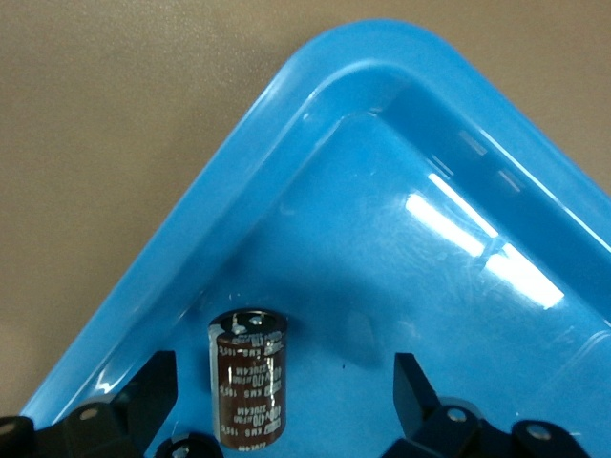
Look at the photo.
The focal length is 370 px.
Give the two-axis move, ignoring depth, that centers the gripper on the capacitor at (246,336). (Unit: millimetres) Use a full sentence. To line the gripper up with the capacitor at (246,336), it should move 12 mm to the left and 28 mm up.
